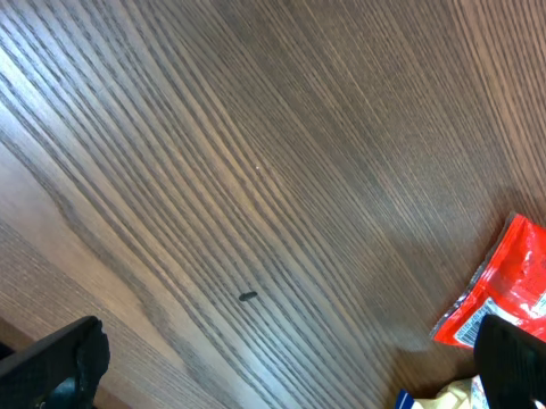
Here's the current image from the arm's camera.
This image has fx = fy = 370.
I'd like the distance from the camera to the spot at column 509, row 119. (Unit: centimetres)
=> ~19.9 cm
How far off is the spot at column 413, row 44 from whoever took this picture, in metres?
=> ~0.182 m
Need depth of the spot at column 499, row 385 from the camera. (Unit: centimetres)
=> ~8.2 cm
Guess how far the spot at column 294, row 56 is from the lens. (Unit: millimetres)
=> ~185 mm
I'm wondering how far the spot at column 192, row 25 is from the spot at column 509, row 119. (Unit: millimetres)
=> ~176 mm
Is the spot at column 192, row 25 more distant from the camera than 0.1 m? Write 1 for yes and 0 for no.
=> 1
